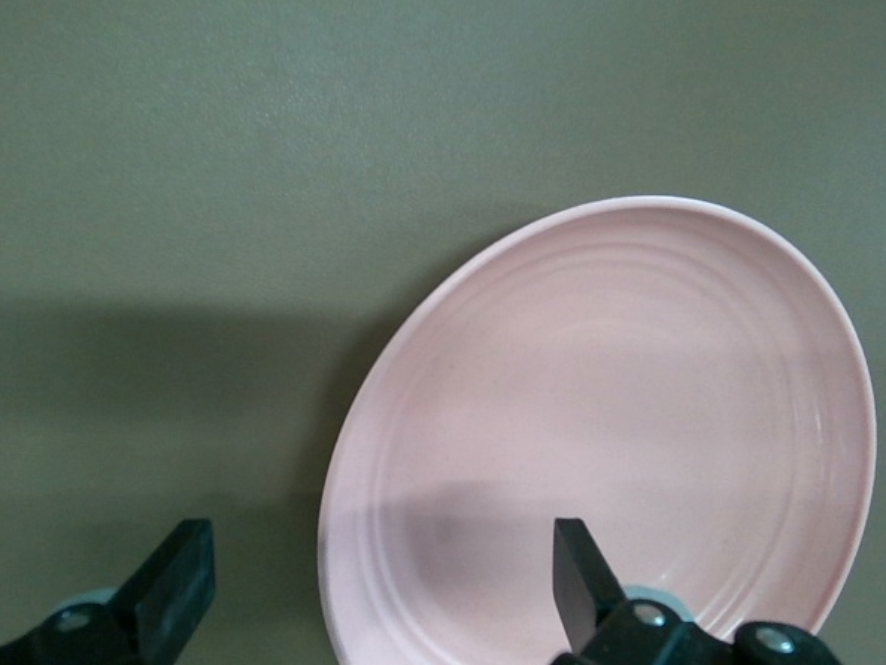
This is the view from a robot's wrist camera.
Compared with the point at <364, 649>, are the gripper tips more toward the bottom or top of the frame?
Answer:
Top
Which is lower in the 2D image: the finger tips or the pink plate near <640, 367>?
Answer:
The finger tips
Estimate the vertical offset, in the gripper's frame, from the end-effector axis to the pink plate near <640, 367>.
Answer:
1.6 inches up
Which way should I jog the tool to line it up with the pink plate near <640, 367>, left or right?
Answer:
Right
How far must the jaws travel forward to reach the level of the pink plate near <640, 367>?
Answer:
1.6 inches
